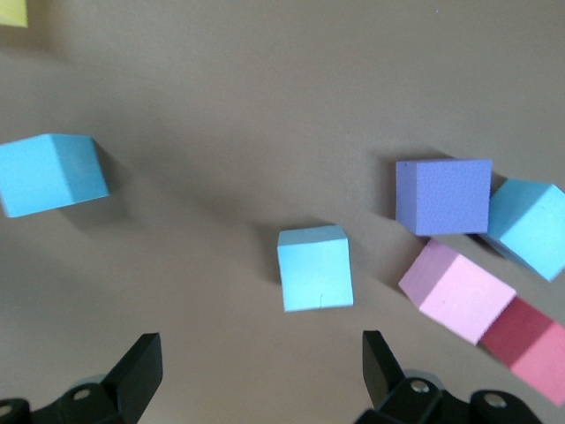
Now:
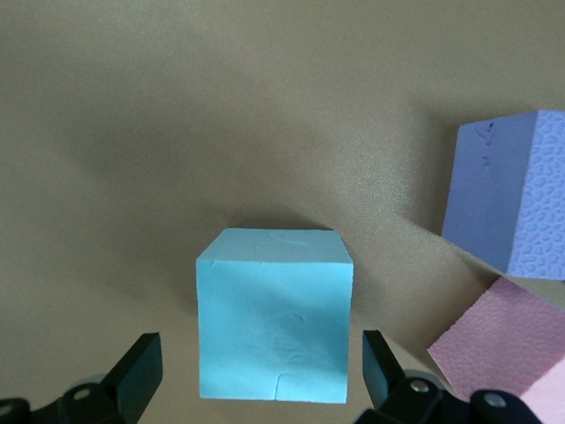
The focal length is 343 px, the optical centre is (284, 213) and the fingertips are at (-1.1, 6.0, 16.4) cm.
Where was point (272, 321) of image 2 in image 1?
[314, 270]
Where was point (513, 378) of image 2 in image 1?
[431, 285]
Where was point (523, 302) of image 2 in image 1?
[438, 248]
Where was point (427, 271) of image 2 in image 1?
[391, 240]
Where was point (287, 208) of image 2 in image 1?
[312, 216]
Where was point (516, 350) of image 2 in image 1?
[433, 271]
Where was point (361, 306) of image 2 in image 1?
[358, 263]
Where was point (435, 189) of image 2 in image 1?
[389, 195]
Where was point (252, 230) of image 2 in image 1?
[294, 231]
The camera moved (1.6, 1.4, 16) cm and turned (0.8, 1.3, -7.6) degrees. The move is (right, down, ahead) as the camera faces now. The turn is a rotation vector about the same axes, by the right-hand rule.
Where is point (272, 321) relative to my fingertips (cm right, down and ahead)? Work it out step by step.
Match in image 1: (314, 270)
Lens distortion: small
Without the rotation = (314, 270) rotated by (-0.8, -1.3, 7.6) degrees = (298, 278)
Shift in y = 278 - 321 = -43 px
Pixels from centre = 278 - 213 = 65 px
Depth = (focal length · move down - pixels from centre · move ahead) / shift = (343 · 1.4 - 65 · 16) / (-43) = (480.2 - 1040) / (-43) = -559.8 / (-43) = 13.0 cm
Right of the camera = (x - centre x) · depth / focal length = (272 - 284) · 13.0 / 343 = -0.5 cm
Down from the camera = (y - centre y) · depth / focal length = (321 - 213) · 13.0 / 343 = 4.1 cm
Offset = (right, down, depth) - fingertips = (-0.5, 4.1, 13.0) - (-1.1, 6.0, 16.4) = (0.6, -1.9, -3.4) cm
Between the fingers? no
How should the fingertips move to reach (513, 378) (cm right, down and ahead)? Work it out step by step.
Match in image 1: (431, 285)
Lens distortion: small
Without the rotation = (431, 285) rotated by (-0.8, -1.3, 7.6) degrees = (411, 308)
Shift in x = 411 - 513 = -102 px
Pixels from centre = 411 - 284 = 127 px
Depth = (focal length · move right - pixels from centre · move ahead) / shift = (343 · 1.6 - 127 · 16) / (-102) = (548.8 - 2032) / (-102) = -1483.2 / (-102) = 14.5 cm
Right of the camera ≈ 9.8 cm
Down from the camera ≈ 7.1 cm
Offset = (right, down, depth) - fingertips = (9.8, 7.1, 14.5) - (-1.1, 6.0, 16.4) = (10.9, 1.1, -1.9) cm
Between the fingers? no
